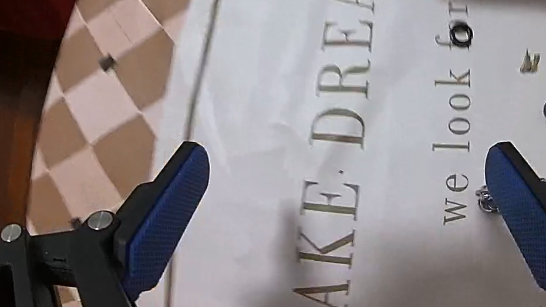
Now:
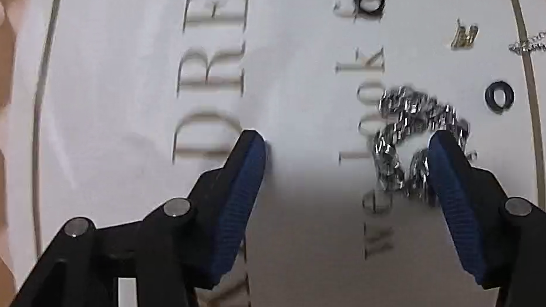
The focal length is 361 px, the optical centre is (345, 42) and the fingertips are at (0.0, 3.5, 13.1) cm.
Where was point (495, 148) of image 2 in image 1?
out of view
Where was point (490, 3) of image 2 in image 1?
out of view
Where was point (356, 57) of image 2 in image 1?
[450, 75]
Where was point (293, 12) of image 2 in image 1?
[406, 40]
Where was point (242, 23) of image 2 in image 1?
[368, 46]
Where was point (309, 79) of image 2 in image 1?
[415, 89]
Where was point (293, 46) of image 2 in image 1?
[405, 65]
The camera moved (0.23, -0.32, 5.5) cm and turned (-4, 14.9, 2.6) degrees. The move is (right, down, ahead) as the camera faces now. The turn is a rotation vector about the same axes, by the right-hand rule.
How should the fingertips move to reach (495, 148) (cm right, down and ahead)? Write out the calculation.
Same point in image 1: out of view, so can't triangulate
Estimated depth ~ 13.8 cm
Right of the camera ~ 6.3 cm
Down from the camera ~ 4.5 cm
From the fingertips = (right, down, depth) - fingertips = (6.3, 4.5, 13.8) - (0.0, 3.5, 13.1) = (6.3, 1.0, 0.7) cm
Would closing now pinch that exact spot? no
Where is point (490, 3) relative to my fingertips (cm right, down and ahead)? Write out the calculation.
Same point in image 1: out of view, so can't triangulate
Estimated depth ~ 16.1 cm
Right of the camera ~ 6.9 cm
Down from the camera ~ -1.9 cm
From the fingertips = (right, down, depth) - fingertips = (6.9, -1.9, 16.1) - (0.0, 3.5, 13.1) = (6.9, -5.4, 3.0) cm
Would closing now pinch that exact spot? no
